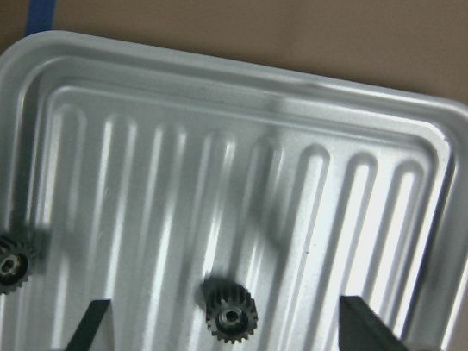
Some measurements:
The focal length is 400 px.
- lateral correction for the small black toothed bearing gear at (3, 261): Left.
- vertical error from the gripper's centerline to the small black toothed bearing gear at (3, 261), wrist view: Up: 0.018 m.
